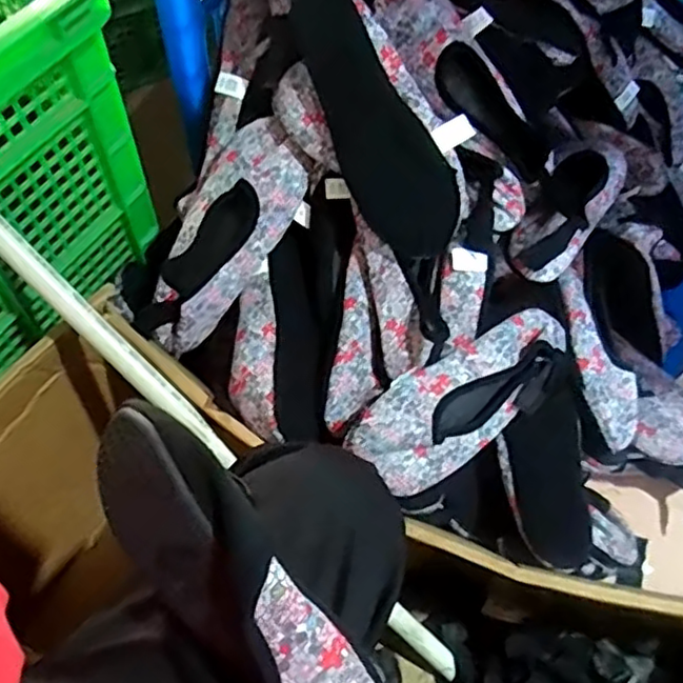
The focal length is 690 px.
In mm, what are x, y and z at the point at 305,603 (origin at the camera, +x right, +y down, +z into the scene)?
(-17, 127, 330)

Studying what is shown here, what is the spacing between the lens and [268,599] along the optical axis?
323mm

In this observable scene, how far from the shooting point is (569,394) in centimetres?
67.1

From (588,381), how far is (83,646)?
0.506 meters

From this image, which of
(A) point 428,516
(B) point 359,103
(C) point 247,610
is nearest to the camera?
(C) point 247,610

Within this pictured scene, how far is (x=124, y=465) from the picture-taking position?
341mm

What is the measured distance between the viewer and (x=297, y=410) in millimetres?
629

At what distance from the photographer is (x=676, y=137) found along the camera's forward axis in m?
1.032

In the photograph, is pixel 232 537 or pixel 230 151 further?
pixel 230 151

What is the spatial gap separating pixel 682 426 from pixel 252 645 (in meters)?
0.623

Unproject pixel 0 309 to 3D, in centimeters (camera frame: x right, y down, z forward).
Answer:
(-32.1, -3.0, 65.1)

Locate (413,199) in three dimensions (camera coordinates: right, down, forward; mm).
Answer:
(64, -127, 618)

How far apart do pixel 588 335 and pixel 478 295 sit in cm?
13.3

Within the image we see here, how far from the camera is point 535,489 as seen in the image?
25.83 inches

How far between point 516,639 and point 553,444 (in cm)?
22.8

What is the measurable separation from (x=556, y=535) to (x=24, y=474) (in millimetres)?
529

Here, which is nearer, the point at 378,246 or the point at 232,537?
the point at 232,537

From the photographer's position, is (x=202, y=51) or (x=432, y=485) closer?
(x=432, y=485)

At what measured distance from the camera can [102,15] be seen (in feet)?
1.937

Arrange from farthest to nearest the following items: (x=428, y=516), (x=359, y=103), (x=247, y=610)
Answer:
(x=428, y=516), (x=359, y=103), (x=247, y=610)

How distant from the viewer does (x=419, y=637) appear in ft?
2.403

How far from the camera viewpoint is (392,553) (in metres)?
0.486

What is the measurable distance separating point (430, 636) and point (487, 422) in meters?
0.263
